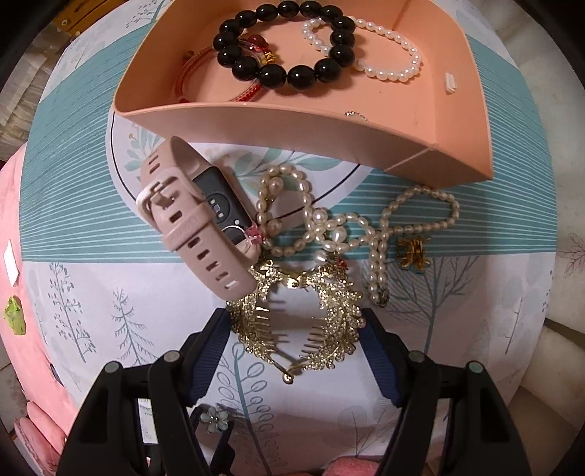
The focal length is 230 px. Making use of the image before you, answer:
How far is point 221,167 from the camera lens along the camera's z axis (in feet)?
0.34

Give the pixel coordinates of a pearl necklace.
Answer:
(358, 227)

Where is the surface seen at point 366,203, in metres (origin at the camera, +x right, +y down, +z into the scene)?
(0.037, -0.025, 0.108)

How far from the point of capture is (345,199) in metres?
0.11

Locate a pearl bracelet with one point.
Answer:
(388, 51)

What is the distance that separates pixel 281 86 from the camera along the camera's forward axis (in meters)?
0.10

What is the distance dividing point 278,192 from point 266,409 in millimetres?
137

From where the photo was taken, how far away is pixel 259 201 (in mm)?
105

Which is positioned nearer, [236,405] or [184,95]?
[184,95]

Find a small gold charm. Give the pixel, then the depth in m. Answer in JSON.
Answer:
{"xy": [415, 253], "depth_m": 0.108}

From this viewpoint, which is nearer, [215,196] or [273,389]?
[215,196]

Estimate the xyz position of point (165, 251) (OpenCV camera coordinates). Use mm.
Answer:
(-71, 0, 111)

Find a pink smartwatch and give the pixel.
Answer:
[194,216]

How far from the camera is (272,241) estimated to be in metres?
0.11

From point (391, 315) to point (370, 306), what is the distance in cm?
1.5

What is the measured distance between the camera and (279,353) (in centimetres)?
11.8

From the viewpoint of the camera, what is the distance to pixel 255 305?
0.346ft

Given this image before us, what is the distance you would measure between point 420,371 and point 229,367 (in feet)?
0.35

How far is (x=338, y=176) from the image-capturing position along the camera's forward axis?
0.11m

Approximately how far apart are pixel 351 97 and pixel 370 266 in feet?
0.30

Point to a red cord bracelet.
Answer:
[197,73]

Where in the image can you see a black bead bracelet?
(289, 48)
